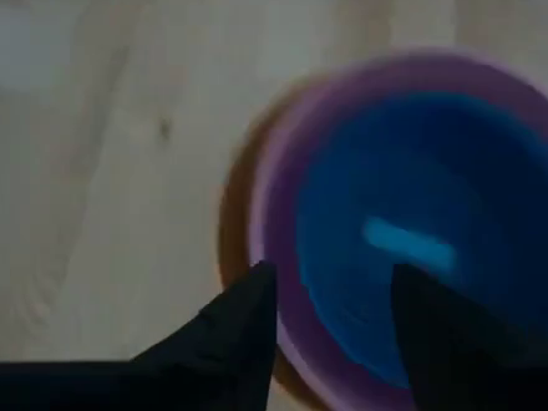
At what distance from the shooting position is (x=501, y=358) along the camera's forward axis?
0.185 ft

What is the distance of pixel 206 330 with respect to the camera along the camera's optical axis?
68 mm

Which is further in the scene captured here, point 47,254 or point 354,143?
point 47,254

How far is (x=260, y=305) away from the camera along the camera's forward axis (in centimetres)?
8.0

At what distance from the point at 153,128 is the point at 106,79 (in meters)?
0.051

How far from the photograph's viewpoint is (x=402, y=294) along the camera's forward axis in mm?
91

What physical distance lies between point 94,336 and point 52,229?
7.1 cm

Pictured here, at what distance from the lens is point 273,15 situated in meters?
0.288

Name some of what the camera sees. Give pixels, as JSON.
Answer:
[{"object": "blue bowl", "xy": [437, 234]}]

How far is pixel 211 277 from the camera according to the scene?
24.3cm

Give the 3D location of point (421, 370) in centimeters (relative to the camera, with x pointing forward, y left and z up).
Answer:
(8.2, -3.1, -3.4)

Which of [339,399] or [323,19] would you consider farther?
[323,19]

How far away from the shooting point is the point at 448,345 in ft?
0.227

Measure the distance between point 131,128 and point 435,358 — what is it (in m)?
0.244

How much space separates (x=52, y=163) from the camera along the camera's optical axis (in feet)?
0.867

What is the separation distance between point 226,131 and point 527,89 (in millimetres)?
171

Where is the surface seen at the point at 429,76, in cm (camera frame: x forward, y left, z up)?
(17.6, -6.9, 5.7)

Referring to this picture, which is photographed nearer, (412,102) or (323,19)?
(412,102)
